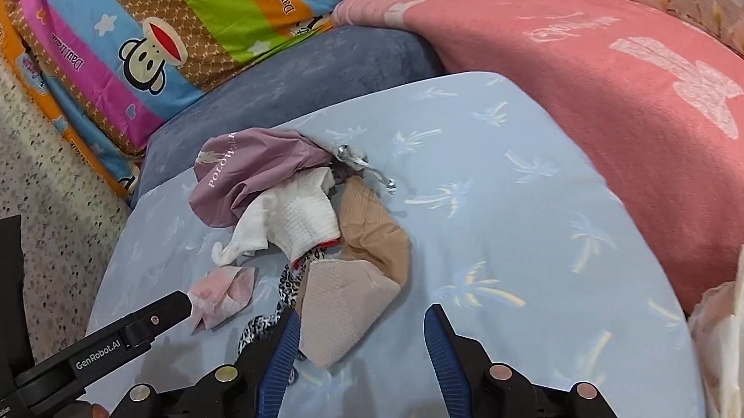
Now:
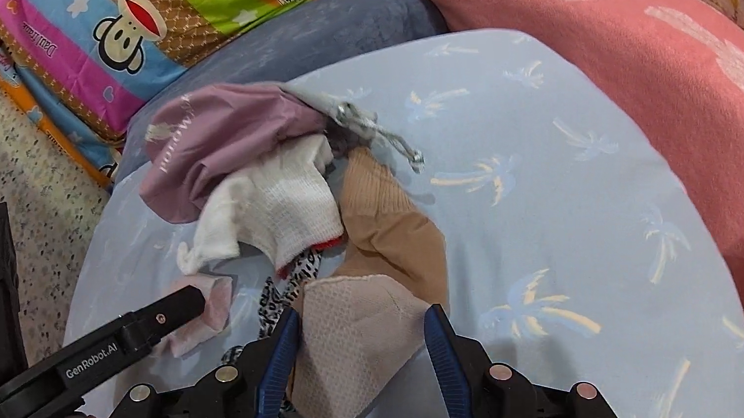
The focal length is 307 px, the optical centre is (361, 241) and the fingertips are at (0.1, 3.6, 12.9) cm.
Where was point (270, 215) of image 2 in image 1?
[288, 222]
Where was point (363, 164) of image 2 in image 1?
[356, 188]
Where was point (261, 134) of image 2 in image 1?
[285, 165]
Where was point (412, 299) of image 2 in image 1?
[385, 280]
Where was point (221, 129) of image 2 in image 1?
[257, 160]
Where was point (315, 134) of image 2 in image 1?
[322, 167]
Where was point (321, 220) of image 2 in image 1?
[325, 226]
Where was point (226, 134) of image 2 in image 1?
[261, 164]
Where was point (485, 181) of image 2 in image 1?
[444, 200]
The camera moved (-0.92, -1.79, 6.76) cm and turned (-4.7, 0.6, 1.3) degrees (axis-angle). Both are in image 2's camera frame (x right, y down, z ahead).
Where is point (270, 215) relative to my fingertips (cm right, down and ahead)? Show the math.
Match in image 1: (288, 222)
Lens distortion: small
Corrected for the turn = (288, 222) rotated by (4.7, -0.6, -1.3) degrees = (283, 198)
Parallax in y = 198 - 215 = -17 px
Pixels from centre = 198 - 241 = -43 px
Depth = (focal length * move down - pixels from centre * move ahead) / parallax = (307 * (-1.79) - (-43) * 6.76) / (-17) = (-549.53 - (-290.68)) / (-17) = -258.85 / (-17) = 15.2 cm
Right of the camera ~ -4.7 cm
Down from the camera ~ -1.3 cm
From the fingertips = (right, down, depth) - fingertips = (-4.7, -1.3, 15.2) - (0.1, 3.6, 12.9) = (-4.8, -4.9, 2.3) cm
Would the fingertips close on that exact spot? no
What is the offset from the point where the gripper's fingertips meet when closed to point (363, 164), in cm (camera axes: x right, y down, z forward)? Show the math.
Match in image 1: (356, 188)
Lens distortion: small
Corrected for the turn = (356, 188) rotated by (4.7, -0.6, -1.3) degrees = (351, 162)
Parallax in x = 351 - 363 = -12 px
Pixels from centre = 351 - 361 = -10 px
Depth = (focal length * move right - pixels from centre * move ahead) / parallax = (307 * (-0.92) - (-10) * 6.76) / (-12) = (-282.44 - (-67.6)) / (-12) = -214.84 / (-12) = 17.9 cm
Right of the camera = (x - centre x) * depth / focal length = (363 - 361) * 17.9 / 307 = 0.1 cm
Down from the camera = (y - centre y) * depth / focal length = (164 - 241) * 17.9 / 307 = -4.5 cm
From the fingertips = (right, down, depth) - fingertips = (0.1, -4.5, 17.9) - (0.1, 3.6, 12.9) = (0.0, -8.1, 5.0) cm
Would the fingertips close on that exact spot? no
